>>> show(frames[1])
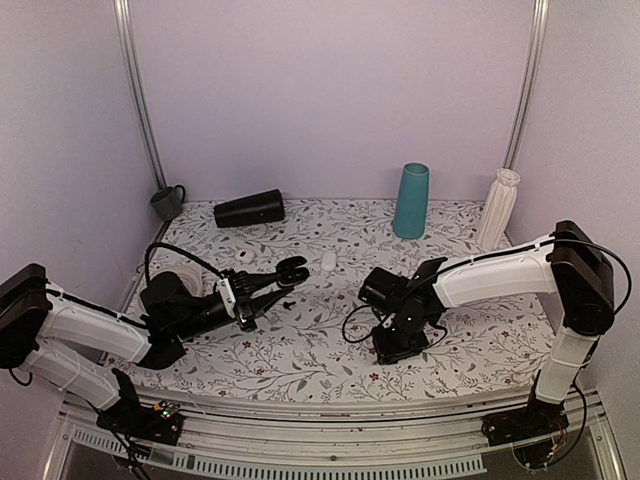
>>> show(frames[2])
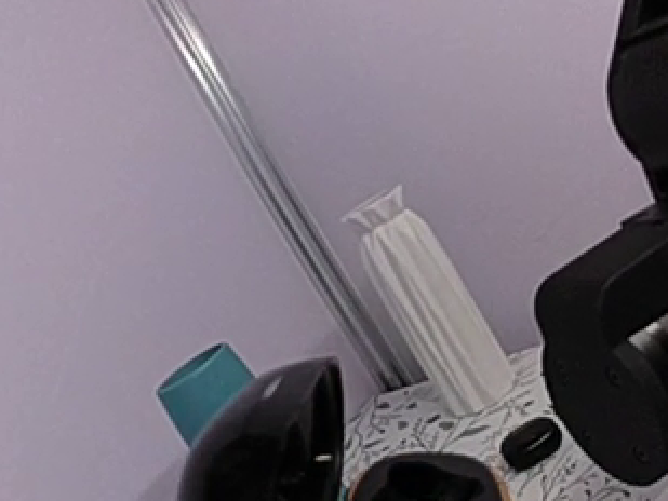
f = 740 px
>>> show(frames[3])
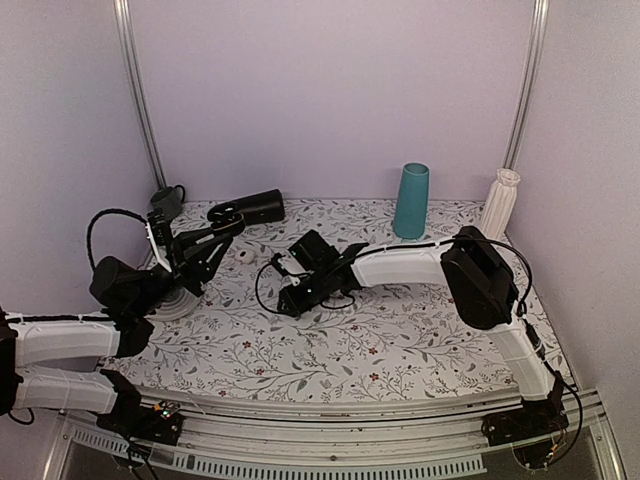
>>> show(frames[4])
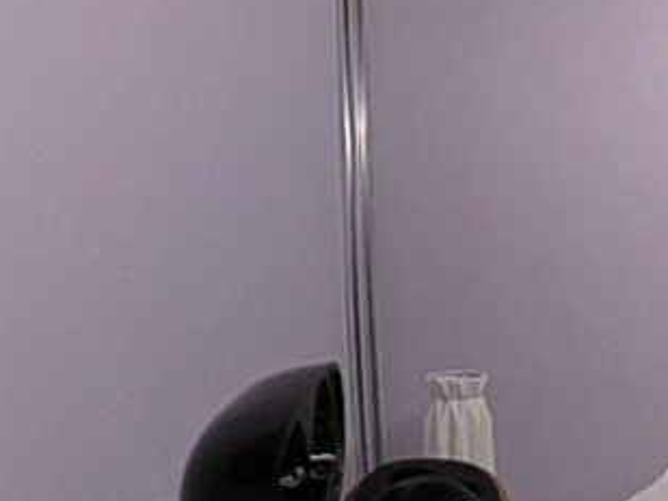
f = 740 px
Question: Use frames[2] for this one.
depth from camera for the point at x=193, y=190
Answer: Roughly 884 millimetres

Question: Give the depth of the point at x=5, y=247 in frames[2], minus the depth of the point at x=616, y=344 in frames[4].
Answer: -139 millimetres

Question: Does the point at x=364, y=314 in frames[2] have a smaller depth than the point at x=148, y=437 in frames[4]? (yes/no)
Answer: No

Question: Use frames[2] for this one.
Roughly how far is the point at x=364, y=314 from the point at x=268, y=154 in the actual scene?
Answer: Roughly 245 millimetres

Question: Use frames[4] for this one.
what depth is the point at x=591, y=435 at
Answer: Roughly 840 millimetres

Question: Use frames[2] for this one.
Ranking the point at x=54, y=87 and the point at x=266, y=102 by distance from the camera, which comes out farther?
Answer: The point at x=266, y=102

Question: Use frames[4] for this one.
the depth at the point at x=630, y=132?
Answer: Roughly 813 millimetres

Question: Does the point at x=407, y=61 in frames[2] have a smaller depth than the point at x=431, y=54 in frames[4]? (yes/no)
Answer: Yes

